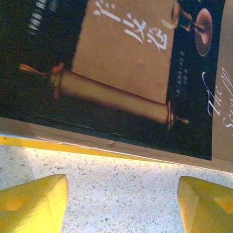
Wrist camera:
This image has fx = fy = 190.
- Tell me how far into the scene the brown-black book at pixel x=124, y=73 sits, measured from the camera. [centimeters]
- It's roughly 9.8 centimeters from the lens.
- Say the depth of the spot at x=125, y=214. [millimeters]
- The depth is 257 millimeters.
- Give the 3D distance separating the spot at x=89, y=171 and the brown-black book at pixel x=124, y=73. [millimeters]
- My estimate is 178 millimeters.
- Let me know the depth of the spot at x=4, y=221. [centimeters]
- Around 5.7 centimeters.
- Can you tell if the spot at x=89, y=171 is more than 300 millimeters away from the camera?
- no
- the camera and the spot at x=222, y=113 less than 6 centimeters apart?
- no
